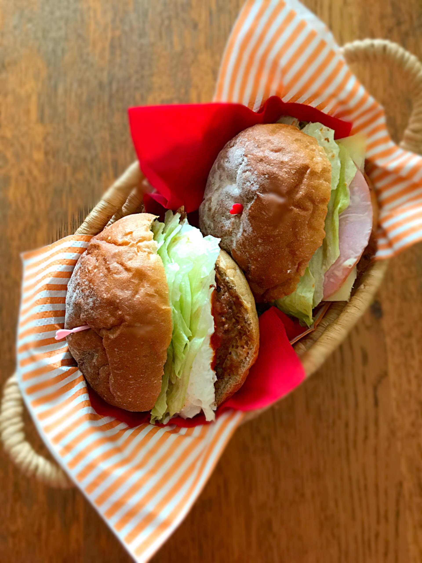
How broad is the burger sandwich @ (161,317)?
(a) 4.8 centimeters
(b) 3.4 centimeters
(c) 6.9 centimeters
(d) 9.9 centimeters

d

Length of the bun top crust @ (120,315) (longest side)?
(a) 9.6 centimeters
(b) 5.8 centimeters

a

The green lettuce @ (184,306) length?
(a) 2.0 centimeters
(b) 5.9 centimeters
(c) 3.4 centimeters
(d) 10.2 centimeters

d

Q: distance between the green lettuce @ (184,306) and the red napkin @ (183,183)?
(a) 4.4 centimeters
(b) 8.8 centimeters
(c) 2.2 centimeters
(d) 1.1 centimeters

b

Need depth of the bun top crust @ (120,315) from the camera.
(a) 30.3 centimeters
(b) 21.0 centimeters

a

